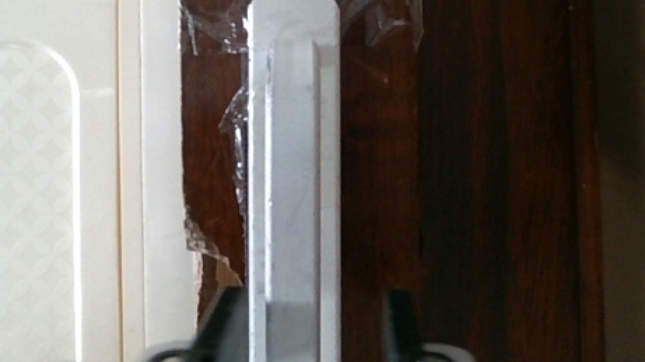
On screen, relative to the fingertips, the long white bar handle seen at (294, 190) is higher.
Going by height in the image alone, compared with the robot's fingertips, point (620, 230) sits higher.
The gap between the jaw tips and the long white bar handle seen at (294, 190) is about 3.6 centimetres.
